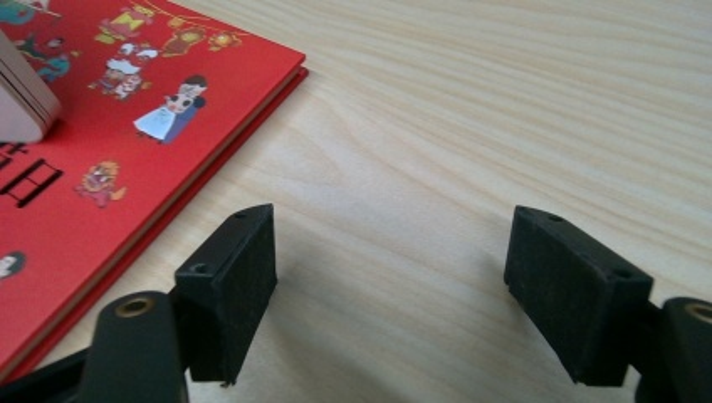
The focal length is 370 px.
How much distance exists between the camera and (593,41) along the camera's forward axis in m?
0.155

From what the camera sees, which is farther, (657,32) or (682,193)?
(657,32)

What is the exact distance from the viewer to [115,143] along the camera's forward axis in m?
0.117

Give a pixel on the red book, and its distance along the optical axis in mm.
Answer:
[103,151], 115 mm

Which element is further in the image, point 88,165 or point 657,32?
point 657,32

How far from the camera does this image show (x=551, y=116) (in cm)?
13.4

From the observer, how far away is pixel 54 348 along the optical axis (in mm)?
96

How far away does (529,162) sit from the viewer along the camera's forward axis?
12.4cm

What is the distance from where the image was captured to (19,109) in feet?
0.355

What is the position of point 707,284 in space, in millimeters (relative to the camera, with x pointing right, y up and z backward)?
(99, -23, -102)

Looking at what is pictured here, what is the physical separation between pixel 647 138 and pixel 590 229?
0.047 m

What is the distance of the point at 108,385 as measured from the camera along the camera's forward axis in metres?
0.045

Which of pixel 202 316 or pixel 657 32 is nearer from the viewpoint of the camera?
pixel 202 316

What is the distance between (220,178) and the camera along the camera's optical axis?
0.124m

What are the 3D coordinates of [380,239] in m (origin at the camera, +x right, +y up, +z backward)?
(0.008, -0.011, -0.111)

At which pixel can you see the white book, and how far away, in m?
(22, 101), 0.108 m

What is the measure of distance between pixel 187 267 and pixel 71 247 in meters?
0.062

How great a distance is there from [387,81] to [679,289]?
115mm

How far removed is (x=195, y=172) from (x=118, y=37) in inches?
3.07
